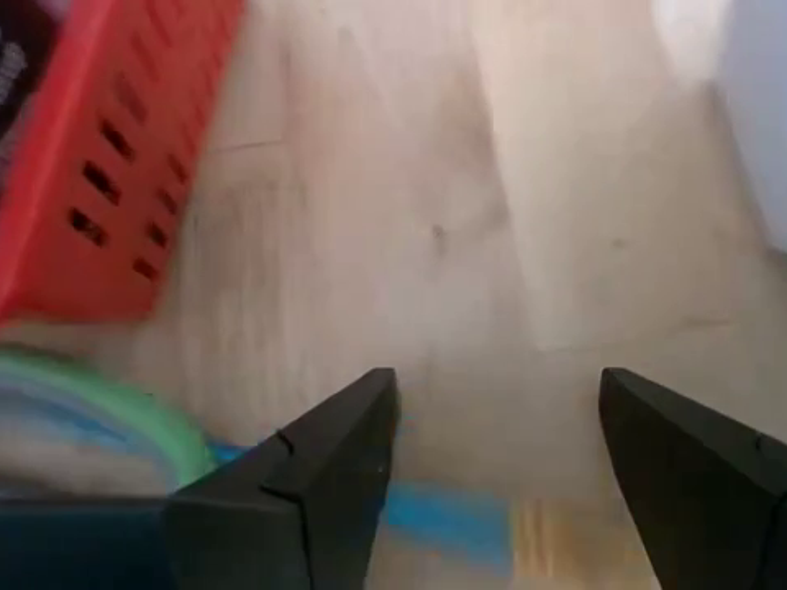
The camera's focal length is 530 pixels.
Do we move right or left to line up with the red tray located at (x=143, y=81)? Left, I think.
